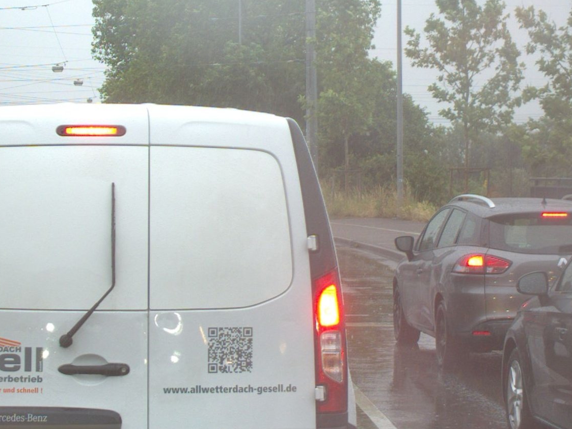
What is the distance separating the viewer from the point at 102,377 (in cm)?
574

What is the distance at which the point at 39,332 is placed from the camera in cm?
574

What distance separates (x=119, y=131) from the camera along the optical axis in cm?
582

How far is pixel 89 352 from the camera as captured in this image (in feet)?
18.8

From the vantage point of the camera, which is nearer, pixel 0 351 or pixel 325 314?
pixel 0 351

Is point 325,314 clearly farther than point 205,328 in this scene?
Yes

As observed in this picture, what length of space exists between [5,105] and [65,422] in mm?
1064

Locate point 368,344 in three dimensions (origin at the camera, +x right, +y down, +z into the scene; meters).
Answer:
(0.28, 0.43, 5.84)

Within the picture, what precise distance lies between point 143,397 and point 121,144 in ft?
2.76

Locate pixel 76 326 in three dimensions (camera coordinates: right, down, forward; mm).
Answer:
(-688, 367, 5723)

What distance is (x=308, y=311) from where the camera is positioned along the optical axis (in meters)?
5.82

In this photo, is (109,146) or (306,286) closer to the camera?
(306,286)

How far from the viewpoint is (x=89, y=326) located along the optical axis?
5.72m

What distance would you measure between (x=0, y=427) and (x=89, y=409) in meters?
0.30

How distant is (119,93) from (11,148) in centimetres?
42

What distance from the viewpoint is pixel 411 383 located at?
5825 millimetres

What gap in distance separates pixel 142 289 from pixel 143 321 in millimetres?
106

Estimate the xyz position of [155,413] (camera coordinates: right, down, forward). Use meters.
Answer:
(-0.43, 0.65, 5.71)

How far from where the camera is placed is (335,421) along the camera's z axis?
5.83 metres

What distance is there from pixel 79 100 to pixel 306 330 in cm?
108

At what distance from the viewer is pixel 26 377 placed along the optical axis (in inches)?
225
